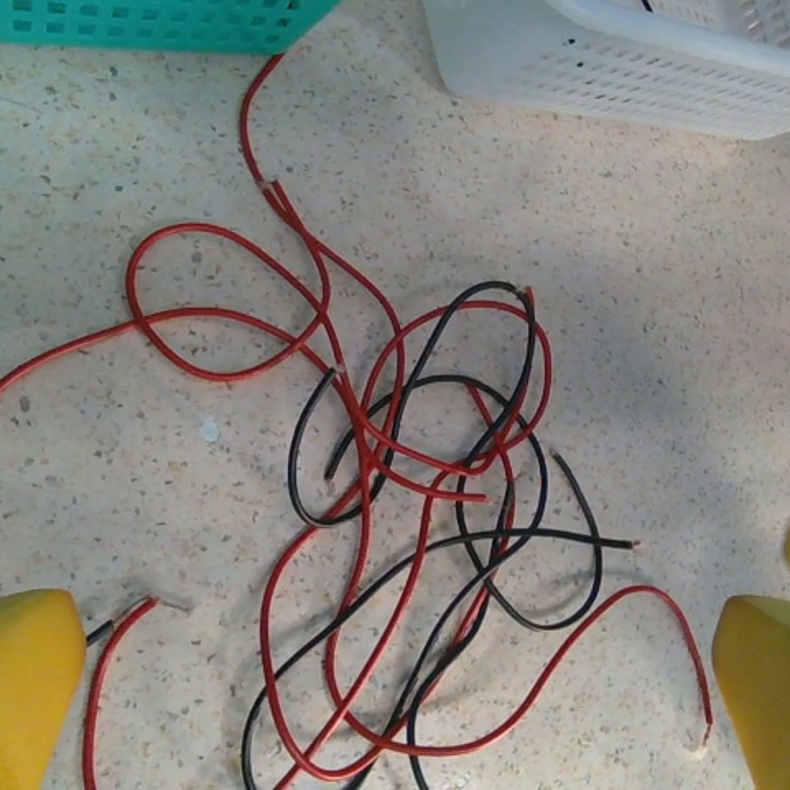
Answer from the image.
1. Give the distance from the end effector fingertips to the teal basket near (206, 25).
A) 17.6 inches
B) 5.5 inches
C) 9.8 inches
C)
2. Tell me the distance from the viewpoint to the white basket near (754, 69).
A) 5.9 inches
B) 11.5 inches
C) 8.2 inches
B)
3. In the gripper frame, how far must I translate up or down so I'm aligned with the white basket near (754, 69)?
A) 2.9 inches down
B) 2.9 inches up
B)
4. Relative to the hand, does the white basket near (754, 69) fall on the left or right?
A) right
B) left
A)
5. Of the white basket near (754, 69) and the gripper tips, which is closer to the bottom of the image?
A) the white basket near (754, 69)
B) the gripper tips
B)
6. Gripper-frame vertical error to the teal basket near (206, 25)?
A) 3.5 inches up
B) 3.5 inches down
A)
